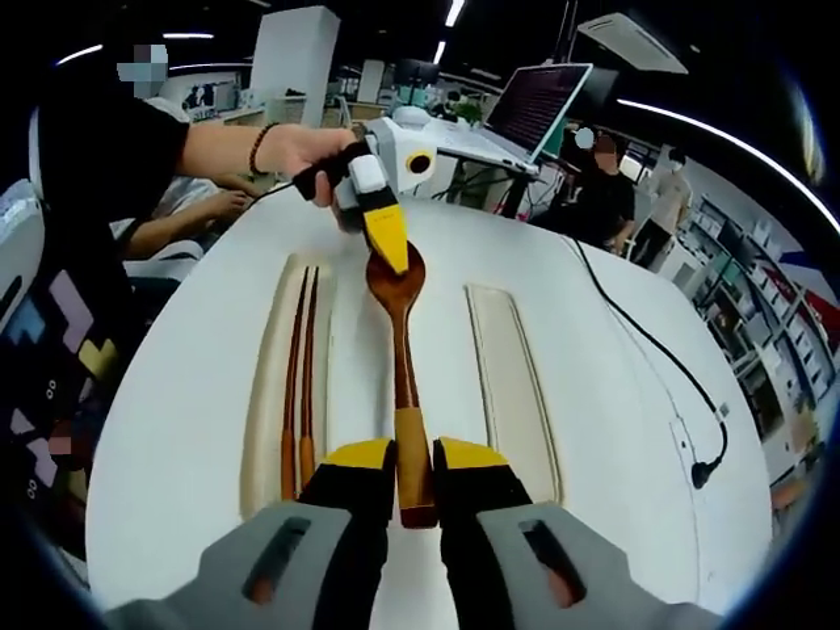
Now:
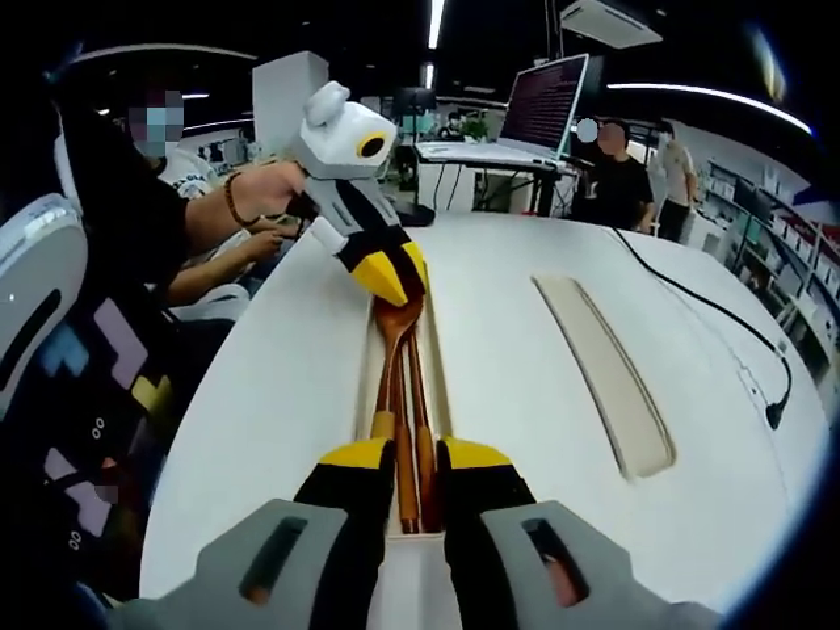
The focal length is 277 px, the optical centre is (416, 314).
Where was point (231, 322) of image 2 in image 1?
[177, 282]
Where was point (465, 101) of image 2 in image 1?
[469, 82]
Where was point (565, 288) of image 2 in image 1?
[496, 301]
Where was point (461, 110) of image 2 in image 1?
[463, 90]
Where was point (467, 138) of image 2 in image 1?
[460, 119]
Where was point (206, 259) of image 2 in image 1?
[169, 211]
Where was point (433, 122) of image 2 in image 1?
[433, 97]
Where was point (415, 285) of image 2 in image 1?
moved
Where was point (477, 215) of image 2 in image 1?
[437, 205]
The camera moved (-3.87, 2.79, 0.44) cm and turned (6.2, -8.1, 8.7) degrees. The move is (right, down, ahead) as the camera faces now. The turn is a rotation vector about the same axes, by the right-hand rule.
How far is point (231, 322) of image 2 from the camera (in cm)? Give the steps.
Match in image 1: (177, 282)
Lens distortion: too large to triangulate
Depth by eye ≈ 34.6 cm
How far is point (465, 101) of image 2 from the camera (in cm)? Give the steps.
Match in image 1: (469, 82)
Lens distortion: too large to triangulate
Depth by eye ≈ 402.1 cm
